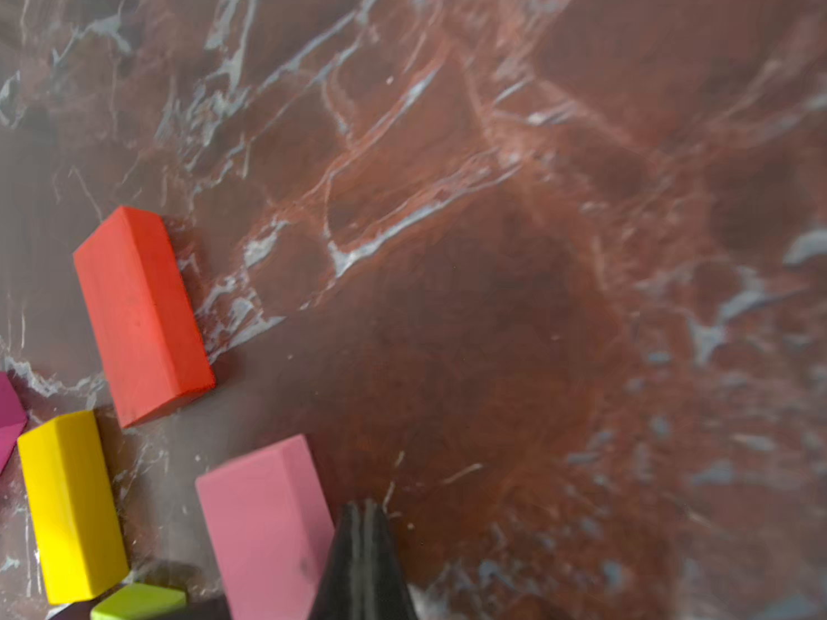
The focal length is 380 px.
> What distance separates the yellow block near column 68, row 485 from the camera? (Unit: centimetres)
13.3 centimetres from the camera.
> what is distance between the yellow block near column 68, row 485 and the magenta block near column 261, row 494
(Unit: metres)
Roughly 0.087 metres in a straight line.
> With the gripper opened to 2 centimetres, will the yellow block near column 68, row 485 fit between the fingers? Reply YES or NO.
NO.
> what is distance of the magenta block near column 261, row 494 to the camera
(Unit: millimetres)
Roughly 96 millimetres.
